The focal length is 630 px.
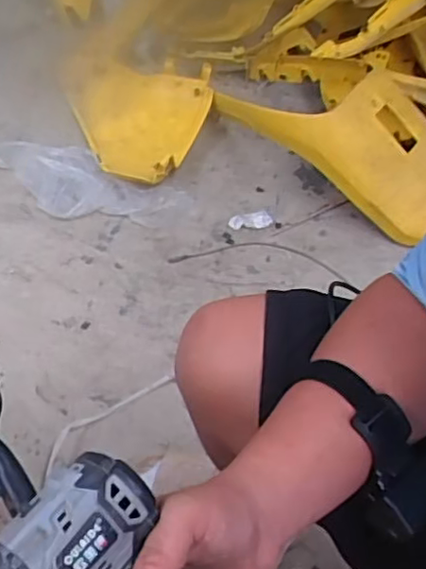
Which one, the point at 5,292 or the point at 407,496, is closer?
the point at 407,496

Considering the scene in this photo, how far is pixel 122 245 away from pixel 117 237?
1.00 inches

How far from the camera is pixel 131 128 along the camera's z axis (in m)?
1.563

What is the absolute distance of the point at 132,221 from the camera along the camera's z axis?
1.349 meters

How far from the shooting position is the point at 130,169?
4.744 ft

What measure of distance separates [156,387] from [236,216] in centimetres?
44.8

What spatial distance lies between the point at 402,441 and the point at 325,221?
99.5 centimetres

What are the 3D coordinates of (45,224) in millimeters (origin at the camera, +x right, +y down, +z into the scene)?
(-358, -129, 1339)

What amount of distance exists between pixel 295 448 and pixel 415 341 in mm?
116

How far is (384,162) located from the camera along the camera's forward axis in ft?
4.386

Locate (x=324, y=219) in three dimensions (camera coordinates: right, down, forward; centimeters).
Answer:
(24.7, -14.4, 139.5)

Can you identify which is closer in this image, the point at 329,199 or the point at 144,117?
the point at 329,199

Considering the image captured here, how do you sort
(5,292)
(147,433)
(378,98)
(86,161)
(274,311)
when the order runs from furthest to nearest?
(86,161) → (378,98) → (5,292) → (147,433) → (274,311)

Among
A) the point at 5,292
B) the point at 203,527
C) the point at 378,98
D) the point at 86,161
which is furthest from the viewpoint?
the point at 86,161

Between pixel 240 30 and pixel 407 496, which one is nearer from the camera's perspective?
pixel 407 496

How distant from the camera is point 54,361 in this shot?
112.2 centimetres

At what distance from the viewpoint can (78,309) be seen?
3.911 ft

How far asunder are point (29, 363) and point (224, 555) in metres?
0.829

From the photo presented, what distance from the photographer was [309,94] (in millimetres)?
1713

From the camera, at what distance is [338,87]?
5.259 feet

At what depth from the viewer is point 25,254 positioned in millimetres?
1274

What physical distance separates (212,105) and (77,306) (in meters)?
0.635

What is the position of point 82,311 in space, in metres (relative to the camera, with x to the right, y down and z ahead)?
(-0.247, 0.051, 1.191)
